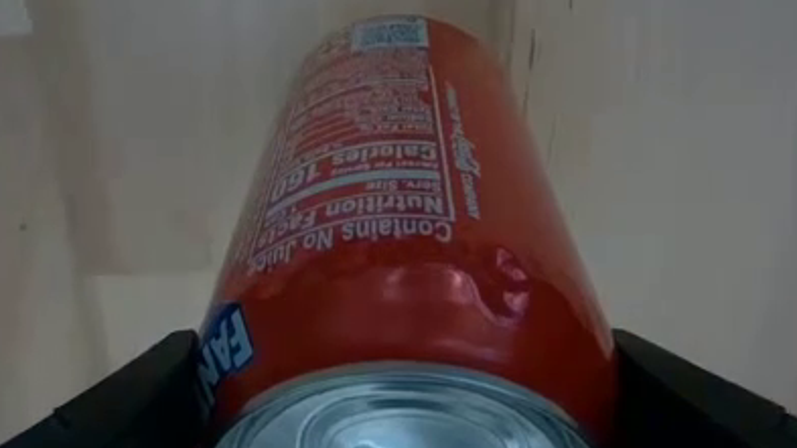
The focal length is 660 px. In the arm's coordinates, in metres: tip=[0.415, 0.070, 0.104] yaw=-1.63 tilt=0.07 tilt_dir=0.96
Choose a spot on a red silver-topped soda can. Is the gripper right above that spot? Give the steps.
Red silver-topped soda can: at (406, 367)
Where the gripper would land: (390, 361)
Gap right in the picture ≈ 0.000 m
Gap up in the picture ≈ 0.018 m
Picture right, in the arm's axes = (cos(yaw), sin(yaw)) = (cos(-1.63), sin(-1.63)) = (-0.059, -0.998)
Picture up, in the arm's axes = (-sin(yaw), cos(yaw)) = (0.998, -0.059)
Move = gap right · picture right + gap up · picture up = 0.000 · (-0.059, -0.998) + 0.018 · (0.998, -0.059) = (0.018, -0.001) m
Goal = tip + move = (0.415, 0.070) + (0.018, -0.001) = (0.433, 0.069) m
Length of the move = √(0.018² + (-0.001)²) = 0.018 m
Lined up (within 0.02 m)? 0.018 < 0.02, so yes
